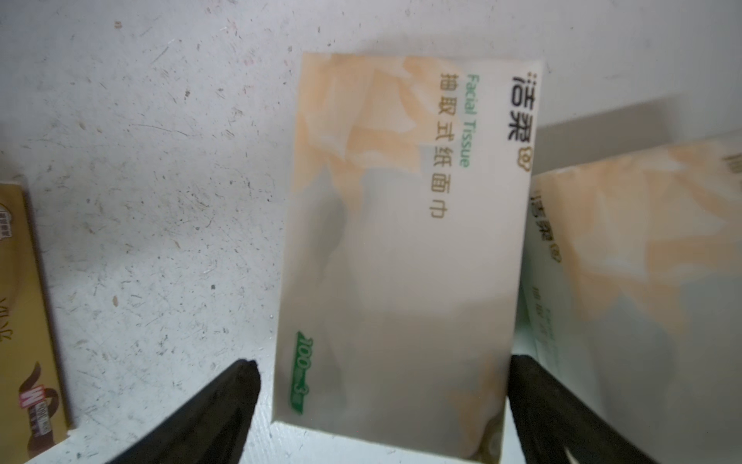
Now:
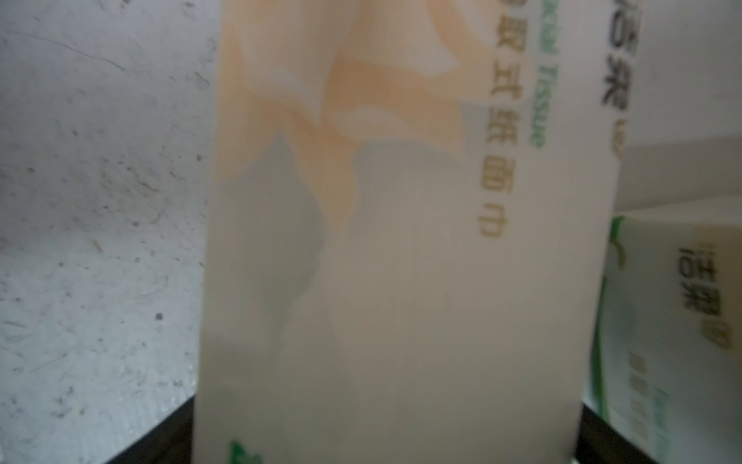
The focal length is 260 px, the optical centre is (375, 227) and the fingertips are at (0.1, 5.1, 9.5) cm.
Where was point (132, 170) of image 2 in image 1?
[194, 195]
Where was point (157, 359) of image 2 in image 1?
[213, 315]
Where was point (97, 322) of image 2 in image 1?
[179, 292]
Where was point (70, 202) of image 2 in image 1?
[162, 219]
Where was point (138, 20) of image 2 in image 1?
[193, 104]
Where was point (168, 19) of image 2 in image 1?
[209, 101]
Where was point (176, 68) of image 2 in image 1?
[215, 129]
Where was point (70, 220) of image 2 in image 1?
[163, 230]
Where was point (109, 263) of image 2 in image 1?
[184, 255]
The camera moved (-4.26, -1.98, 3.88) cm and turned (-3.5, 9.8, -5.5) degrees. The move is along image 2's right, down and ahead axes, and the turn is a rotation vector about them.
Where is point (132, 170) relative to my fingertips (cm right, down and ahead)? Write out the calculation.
Match in image 1: (194, 195)
Lens distortion: small
Corrected for the turn = (194, 195) rotated by (3.5, -9.8, 5.5) degrees = (121, 150)
Disparity in y = 150 - 170 = -20 px
Pixels from centre = 150 - 227 = -77 px
Depth = (focal length × move down - pixels from centre × move ahead) / disparity = (260 × (-1.98) - (-77) × 3.88) / (-20) = (-514.8 - (-298.76)) / (-20) = -216.04 / (-20) = 10.8 cm
Right of the camera ≈ -10.2 cm
Down from the camera ≈ -2.2 cm
From the fingertips = (right, down, depth) - fingertips = (-10.2, -2.2, 10.8) - (0.1, 5.1, 9.5) = (-10.3, -7.3, 1.3) cm
Between the fingers? no
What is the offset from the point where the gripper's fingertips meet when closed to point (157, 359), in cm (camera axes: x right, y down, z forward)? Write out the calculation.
Match in image 1: (213, 315)
Lens distortion: small
Corrected for the turn = (213, 315) rotated by (3.5, -9.8, 5.5) degrees = (139, 288)
Disparity in y = 288 - 359 = -71 px
Pixels from centre = 288 - 227 = 61 px
Depth = (focal length × move down - pixels from centre × move ahead) / disparity = (260 × (-1.98) - 61 × 3.88) / (-71) = (-514.8 - 236.68) / (-71) = -751.48 / (-71) = 10.6 cm
Right of the camera ≈ -9.0 cm
Down from the camera ≈ 5.0 cm
From the fingertips = (right, down, depth) - fingertips = (-9.0, 5.0, 10.6) - (0.1, 5.1, 9.5) = (-9.1, -0.1, 1.1) cm
Between the fingers? no
